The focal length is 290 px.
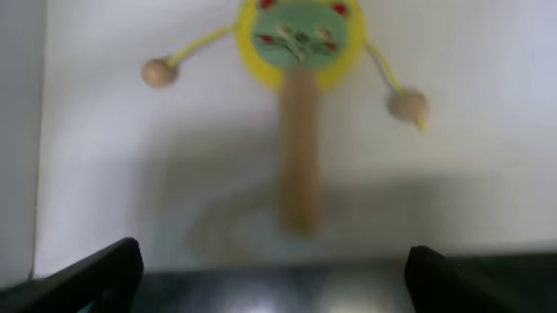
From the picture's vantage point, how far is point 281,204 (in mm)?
118

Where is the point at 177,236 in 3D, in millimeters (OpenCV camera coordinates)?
(-41, 32, 119)

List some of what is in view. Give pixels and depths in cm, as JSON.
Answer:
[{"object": "white shelf", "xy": [487, 156], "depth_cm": 11.7}, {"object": "rattle drum", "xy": [298, 130], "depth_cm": 11.6}]

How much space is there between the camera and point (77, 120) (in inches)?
5.05

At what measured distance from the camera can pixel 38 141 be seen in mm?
128

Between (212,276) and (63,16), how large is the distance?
0.14 m

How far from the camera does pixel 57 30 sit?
135mm

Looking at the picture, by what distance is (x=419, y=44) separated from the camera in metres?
0.12

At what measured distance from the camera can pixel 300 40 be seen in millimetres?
117

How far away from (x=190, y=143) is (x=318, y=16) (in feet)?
0.25

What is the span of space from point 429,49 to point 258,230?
0.11 meters

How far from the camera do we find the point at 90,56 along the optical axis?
13.2cm

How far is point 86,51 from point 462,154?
174 millimetres

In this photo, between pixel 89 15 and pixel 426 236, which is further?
pixel 89 15

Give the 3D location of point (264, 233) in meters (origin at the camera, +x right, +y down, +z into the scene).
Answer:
(-0.005, 0.030, 0.117)

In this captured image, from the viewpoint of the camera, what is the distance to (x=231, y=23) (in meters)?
0.13
